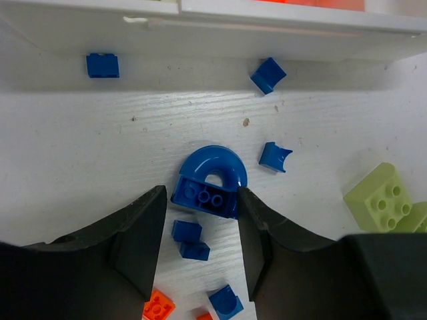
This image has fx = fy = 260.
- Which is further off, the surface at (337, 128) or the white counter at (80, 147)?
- The surface at (337, 128)
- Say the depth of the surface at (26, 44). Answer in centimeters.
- 13.4 centimeters
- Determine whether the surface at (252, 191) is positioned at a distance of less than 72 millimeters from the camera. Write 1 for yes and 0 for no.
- 0
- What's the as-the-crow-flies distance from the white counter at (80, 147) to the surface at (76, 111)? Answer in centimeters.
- 2.0 centimeters
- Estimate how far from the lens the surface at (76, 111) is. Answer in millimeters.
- 142 millimeters
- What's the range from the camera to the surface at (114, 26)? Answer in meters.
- 0.107 meters
